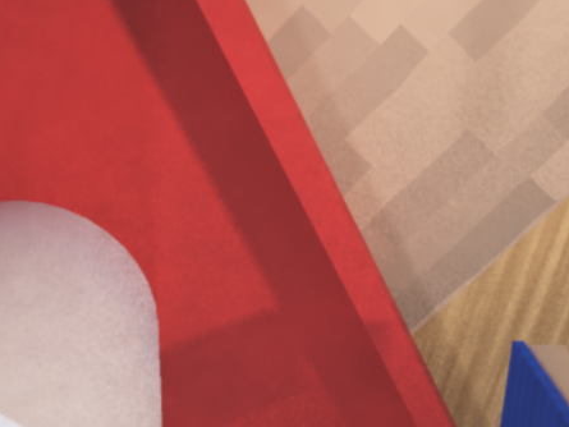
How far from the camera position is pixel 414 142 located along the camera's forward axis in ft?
0.508

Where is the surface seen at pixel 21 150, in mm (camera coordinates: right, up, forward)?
(-55, 13, 150)

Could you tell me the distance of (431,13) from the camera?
0.479 feet

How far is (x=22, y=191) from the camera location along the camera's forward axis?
0.153m

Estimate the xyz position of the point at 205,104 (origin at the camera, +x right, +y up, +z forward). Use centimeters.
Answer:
(-1.6, 2.2, 14.8)

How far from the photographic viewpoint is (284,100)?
0.429 ft

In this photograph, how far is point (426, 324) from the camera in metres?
0.170

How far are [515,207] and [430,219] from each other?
18 mm

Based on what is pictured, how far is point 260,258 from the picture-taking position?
0.525ft

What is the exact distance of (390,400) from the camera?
0.569ft

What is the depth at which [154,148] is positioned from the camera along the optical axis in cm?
15.1

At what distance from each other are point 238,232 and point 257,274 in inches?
0.42

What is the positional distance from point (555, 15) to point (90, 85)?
0.092 metres

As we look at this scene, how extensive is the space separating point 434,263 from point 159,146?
0.065 meters
